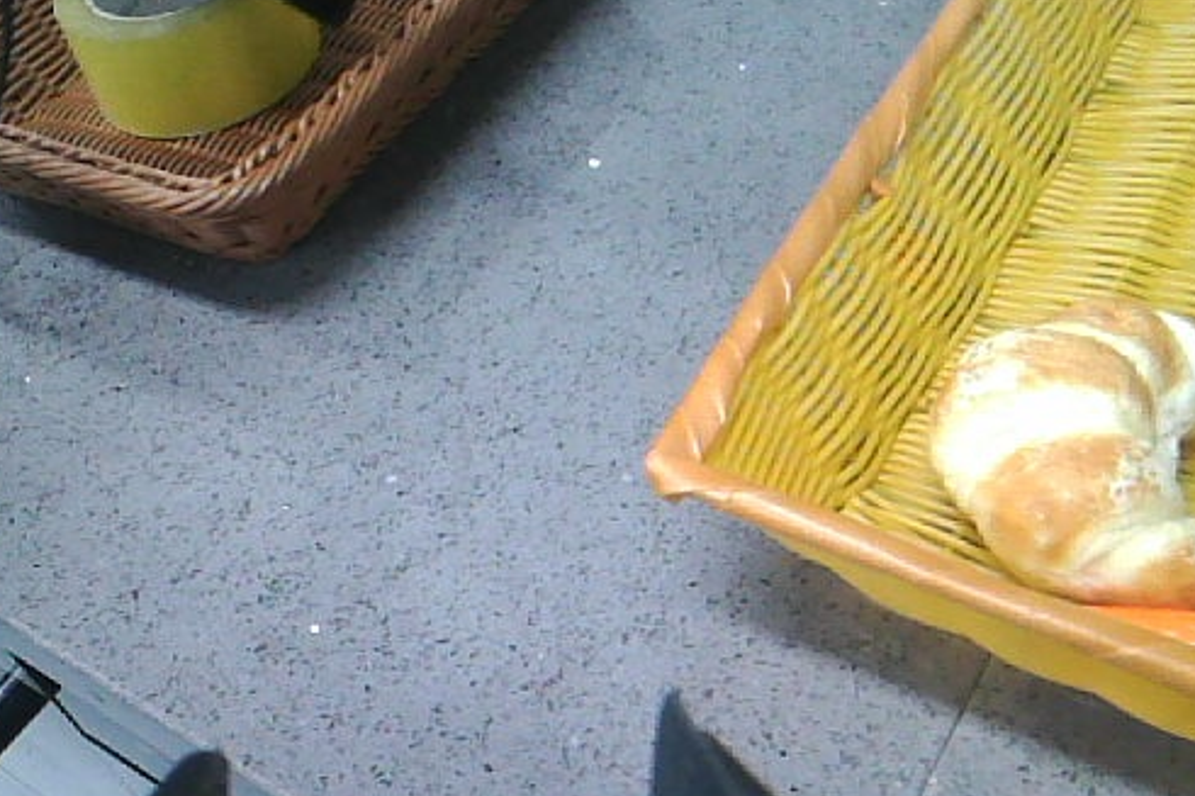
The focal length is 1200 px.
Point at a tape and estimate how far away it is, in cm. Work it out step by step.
Pixel: (183, 54)
Edges: (55, 10), (287, 89)
Span in pixels = √((287 − 55)² + (89 − 10)²) = 245 px
True span ≈ 10.6 cm
Depth = focal length × true span ÷ span in pixels = 1200 × 10.6 ÷ 245 = 51.9 cm
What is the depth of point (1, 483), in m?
0.45
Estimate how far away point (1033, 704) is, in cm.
32.4
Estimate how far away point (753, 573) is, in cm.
36.5
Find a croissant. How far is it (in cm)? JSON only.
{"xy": [1067, 415], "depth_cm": 30.7}
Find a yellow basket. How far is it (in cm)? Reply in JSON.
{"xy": [1028, 171], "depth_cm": 42.3}
